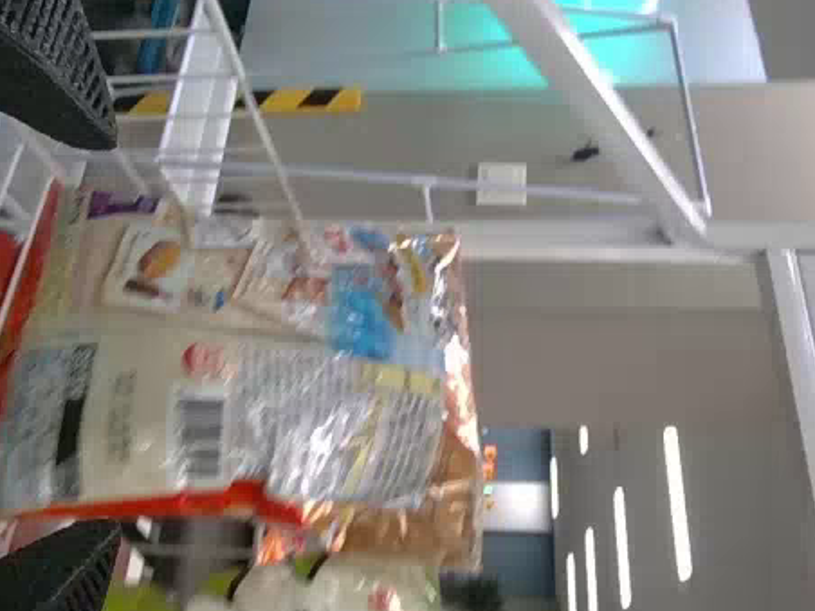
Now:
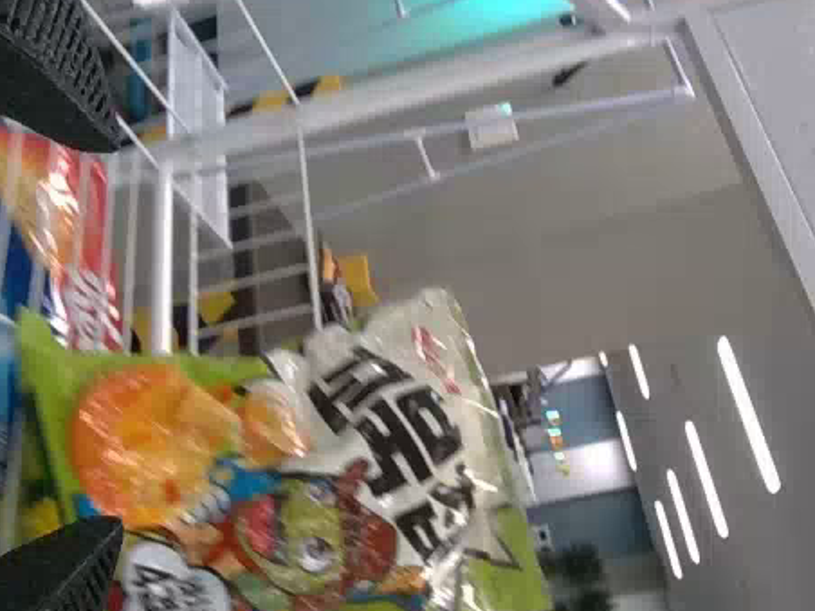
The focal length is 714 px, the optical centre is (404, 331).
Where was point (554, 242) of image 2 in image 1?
[536, 316]
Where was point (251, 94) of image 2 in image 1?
[268, 86]
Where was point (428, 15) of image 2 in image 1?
[466, 55]
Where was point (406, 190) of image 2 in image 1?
hidden
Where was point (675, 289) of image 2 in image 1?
[642, 385]
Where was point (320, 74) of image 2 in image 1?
[341, 86]
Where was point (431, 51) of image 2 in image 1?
[460, 88]
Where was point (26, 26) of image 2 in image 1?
on the gripper
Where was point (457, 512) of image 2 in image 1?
out of view
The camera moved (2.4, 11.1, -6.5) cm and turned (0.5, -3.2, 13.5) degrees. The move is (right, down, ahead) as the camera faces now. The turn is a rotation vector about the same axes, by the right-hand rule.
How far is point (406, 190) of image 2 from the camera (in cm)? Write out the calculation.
Match in image 1: hidden, so can't triangulate
Depth by eye ~ 162.5 cm
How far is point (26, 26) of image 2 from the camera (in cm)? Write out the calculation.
Match in image 1: it moves with the camera, so can't triangulate
Depth by eye ~ 12.4 cm
